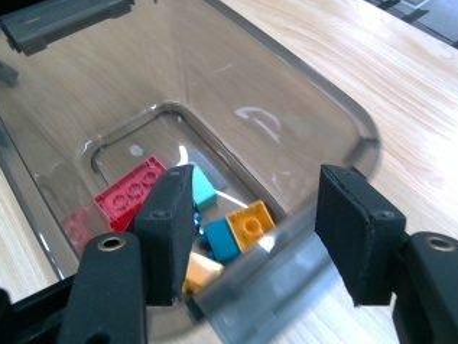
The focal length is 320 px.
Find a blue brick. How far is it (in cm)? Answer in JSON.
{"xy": [221, 240], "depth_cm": 23.9}
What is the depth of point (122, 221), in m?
0.248
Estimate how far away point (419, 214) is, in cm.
27.3
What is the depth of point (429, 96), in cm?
34.5
